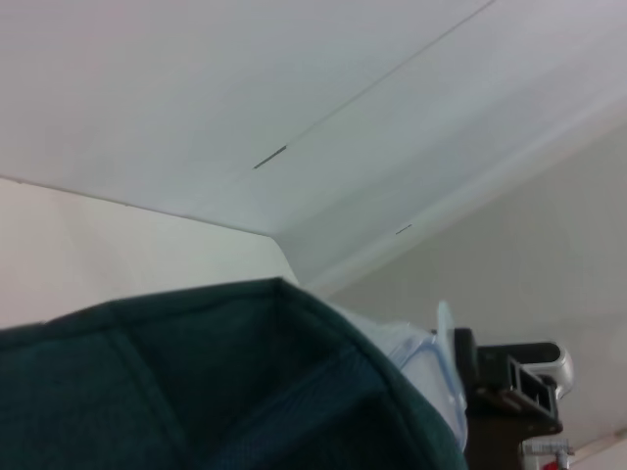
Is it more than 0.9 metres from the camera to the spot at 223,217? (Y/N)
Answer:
N
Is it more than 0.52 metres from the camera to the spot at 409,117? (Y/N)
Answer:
Y
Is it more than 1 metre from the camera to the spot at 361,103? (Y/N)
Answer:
N
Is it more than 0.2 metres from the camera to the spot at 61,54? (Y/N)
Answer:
Y
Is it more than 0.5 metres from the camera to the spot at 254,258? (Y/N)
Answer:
Y
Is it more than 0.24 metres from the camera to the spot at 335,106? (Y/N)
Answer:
Y
